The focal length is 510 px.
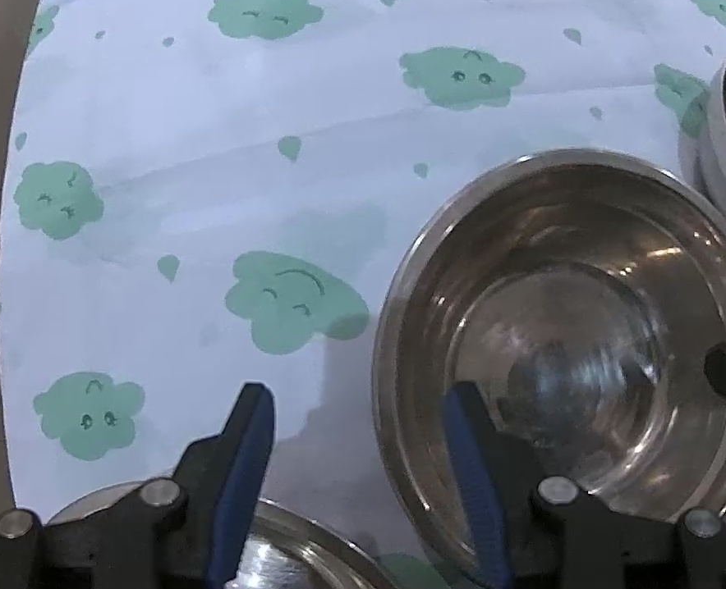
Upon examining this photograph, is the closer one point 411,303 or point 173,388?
point 411,303

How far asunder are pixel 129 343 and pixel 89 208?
0.079 meters

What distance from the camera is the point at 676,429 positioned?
201 millimetres

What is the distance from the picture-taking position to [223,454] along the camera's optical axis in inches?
3.64

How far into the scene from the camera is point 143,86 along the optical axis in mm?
255

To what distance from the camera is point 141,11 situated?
26.7 centimetres

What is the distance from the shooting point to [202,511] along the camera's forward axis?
7.7 cm

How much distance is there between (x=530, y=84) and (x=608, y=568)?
25.1 centimetres

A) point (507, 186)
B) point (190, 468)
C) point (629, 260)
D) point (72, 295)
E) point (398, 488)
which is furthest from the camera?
point (72, 295)

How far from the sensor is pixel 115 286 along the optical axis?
0.764 ft

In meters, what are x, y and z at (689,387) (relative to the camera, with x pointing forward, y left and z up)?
(0.201, -0.156, -0.046)

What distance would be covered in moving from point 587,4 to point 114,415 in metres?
0.367

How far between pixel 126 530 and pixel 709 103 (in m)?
0.287

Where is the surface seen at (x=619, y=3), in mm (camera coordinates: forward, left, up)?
(263, -173, 192)

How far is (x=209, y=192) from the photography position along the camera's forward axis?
0.241m

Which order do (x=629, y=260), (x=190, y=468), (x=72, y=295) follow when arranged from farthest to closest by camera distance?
1. (x=72, y=295)
2. (x=629, y=260)
3. (x=190, y=468)

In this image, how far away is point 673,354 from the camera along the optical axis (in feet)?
0.697

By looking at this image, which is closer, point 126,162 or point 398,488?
point 398,488

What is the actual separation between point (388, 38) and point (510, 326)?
0.171 m

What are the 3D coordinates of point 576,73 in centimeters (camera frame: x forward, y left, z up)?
(25.1, -12.4, 12.6)

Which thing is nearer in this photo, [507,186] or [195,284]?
[507,186]

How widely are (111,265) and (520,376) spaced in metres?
0.208

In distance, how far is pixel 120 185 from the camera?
24.3 centimetres
